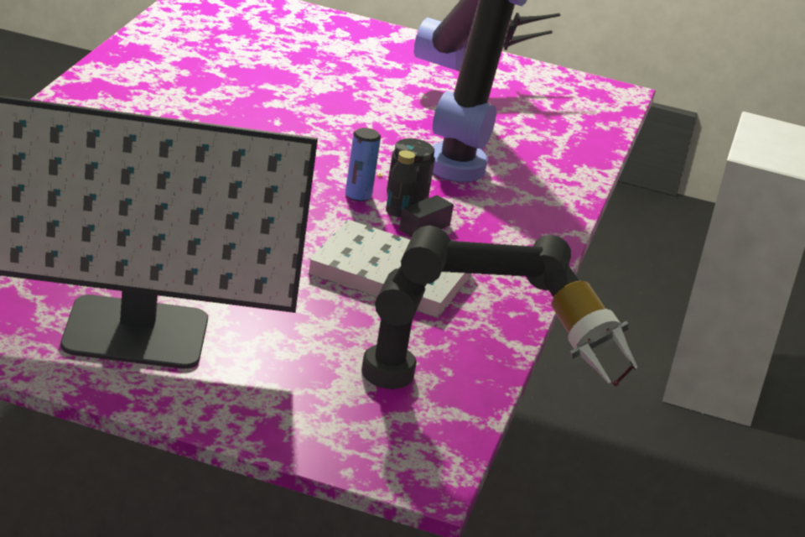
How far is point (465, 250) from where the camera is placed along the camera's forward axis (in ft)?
8.540

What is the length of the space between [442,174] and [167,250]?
0.837 m

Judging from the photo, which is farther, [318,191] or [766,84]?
[766,84]

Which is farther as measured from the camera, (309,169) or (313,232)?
(313,232)

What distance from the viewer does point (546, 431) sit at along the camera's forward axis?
13.961ft

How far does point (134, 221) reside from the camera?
2.599 metres

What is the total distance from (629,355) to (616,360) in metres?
1.987

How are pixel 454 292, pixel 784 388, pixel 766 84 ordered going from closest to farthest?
pixel 454 292, pixel 784 388, pixel 766 84

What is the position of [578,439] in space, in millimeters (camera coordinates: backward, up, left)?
(-4247, -431, -444)

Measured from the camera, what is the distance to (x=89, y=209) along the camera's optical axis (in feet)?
8.495

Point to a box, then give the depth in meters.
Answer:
[426, 215], 3.088 meters

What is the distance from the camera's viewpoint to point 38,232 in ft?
8.569

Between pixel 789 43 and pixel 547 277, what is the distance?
2.748m

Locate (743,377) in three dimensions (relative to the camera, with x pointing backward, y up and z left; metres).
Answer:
(-4.336, -0.280, -0.880)

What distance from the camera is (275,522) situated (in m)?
3.805

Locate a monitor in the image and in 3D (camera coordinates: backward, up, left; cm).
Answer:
[150, 221], at (-259.9, 7.2, 39.0)

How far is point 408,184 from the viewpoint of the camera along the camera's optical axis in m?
3.130

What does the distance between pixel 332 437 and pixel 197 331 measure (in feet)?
1.071

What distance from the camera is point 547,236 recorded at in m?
2.748
